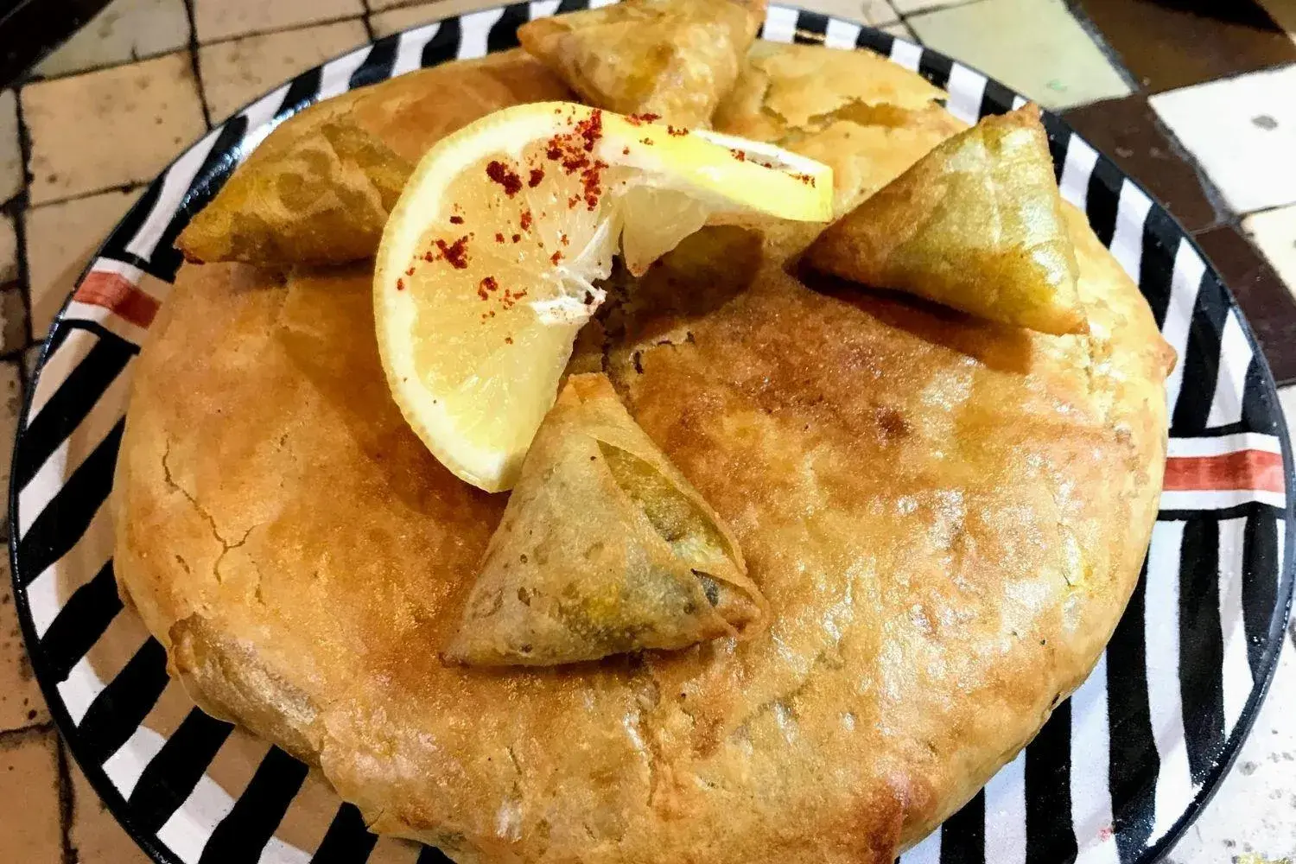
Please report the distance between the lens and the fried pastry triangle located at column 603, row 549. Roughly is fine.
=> roughly 22 cm
